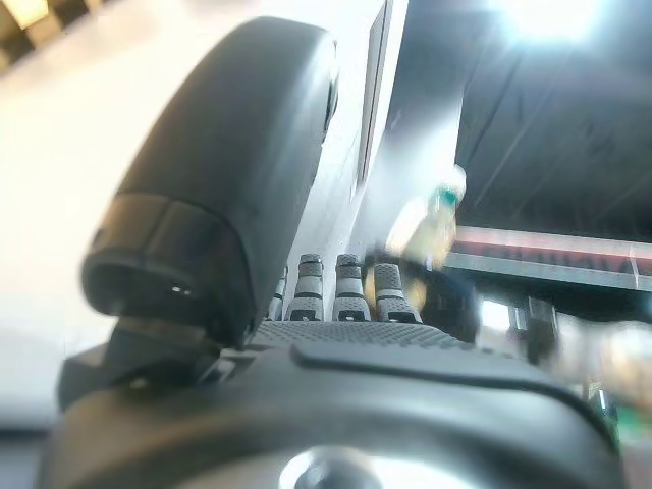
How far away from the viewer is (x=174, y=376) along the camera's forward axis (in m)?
0.052

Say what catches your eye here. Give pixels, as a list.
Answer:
- distant bottle (427, 230)
